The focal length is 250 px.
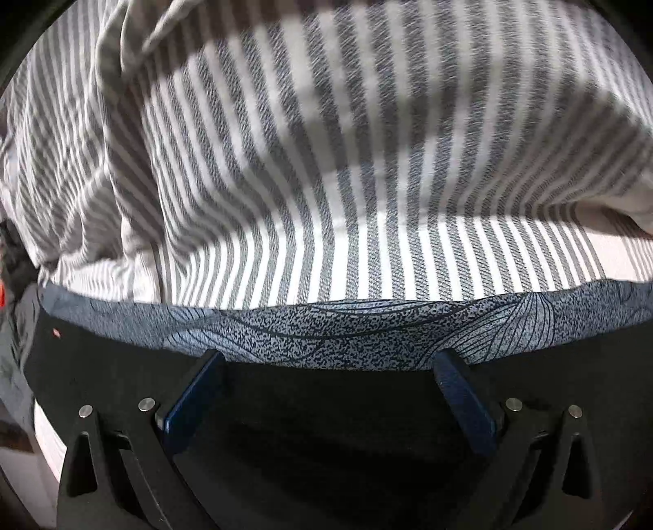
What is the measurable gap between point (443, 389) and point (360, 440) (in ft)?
0.16

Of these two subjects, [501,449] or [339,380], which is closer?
[501,449]

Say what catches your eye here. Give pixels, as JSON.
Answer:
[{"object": "blue patterned pants", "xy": [326, 330]}, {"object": "grey-and-white striped sheet", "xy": [326, 183]}]

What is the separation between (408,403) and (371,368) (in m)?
0.03

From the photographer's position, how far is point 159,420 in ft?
0.19

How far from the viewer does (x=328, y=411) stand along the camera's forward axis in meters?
0.11

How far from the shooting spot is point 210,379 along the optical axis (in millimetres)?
94

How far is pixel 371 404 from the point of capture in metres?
0.11

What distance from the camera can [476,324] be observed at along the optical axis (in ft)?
0.37

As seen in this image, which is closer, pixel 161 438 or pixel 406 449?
pixel 161 438

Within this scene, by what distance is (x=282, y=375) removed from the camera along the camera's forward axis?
122mm

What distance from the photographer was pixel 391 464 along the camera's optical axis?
0.296 feet

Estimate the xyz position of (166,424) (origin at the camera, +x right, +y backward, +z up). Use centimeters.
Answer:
(-5.3, -5.8, -5.2)

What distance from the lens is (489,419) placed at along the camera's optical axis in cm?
5.8

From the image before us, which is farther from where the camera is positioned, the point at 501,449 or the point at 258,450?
the point at 258,450

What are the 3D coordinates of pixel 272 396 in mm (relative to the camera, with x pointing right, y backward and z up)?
(-29, -119, -70)

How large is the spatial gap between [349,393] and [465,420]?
61 millimetres

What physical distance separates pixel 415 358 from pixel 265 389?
0.08 metres
